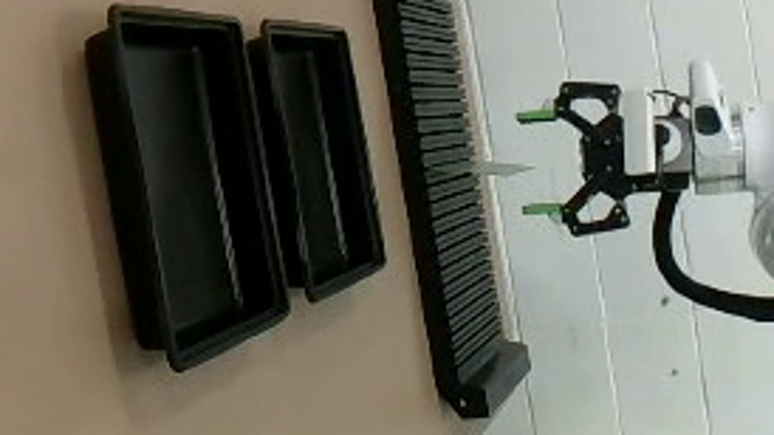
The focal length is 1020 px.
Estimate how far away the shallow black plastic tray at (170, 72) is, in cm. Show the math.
True size ≈ 19.1 cm
Edges: (157, 11), (216, 353)
Apparent size = √((216 - 157)² + (353 - 11)²) = 347 px
Depth = focal length · true size / apparent size = 1020 · 19.1 / 347 = 56.1 cm
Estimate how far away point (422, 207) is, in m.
0.932
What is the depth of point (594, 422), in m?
2.184
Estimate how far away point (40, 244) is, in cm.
45.4
